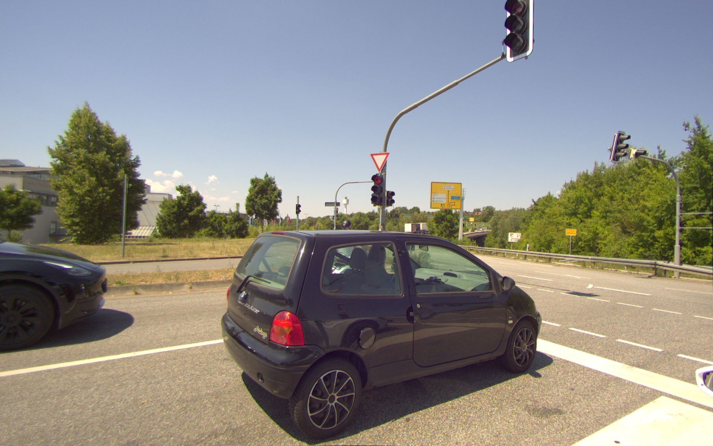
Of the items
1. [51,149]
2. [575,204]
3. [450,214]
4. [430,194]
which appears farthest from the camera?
[450,214]

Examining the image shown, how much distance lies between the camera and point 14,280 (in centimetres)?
416

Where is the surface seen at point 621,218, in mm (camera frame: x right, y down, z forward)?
(22594, -605, 31553)

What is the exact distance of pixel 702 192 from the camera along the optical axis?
79.2ft

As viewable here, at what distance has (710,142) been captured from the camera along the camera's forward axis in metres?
26.0

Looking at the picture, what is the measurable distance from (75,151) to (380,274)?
82.9ft

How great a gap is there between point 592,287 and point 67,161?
2720cm

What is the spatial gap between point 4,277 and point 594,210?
144 ft

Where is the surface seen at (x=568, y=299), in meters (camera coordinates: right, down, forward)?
(4.79, 1.61, 8.36)

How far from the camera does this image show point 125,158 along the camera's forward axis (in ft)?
76.2

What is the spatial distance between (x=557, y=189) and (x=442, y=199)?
49.0 feet

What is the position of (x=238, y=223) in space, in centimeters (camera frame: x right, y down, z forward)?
(-1729, -28, 5238)

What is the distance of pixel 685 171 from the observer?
84.0 feet

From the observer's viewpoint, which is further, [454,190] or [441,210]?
[441,210]

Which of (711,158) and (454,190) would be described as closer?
(711,158)

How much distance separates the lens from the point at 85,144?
22077 mm

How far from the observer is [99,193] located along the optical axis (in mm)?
21469

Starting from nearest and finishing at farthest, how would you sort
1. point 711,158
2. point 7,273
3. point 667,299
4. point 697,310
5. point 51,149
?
point 7,273
point 697,310
point 667,299
point 51,149
point 711,158

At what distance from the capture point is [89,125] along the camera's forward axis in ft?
72.5

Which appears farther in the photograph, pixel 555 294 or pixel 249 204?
pixel 249 204

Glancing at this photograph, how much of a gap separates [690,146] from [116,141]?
125ft

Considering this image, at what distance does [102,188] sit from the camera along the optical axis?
2185 centimetres

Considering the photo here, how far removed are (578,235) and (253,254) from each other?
131 ft
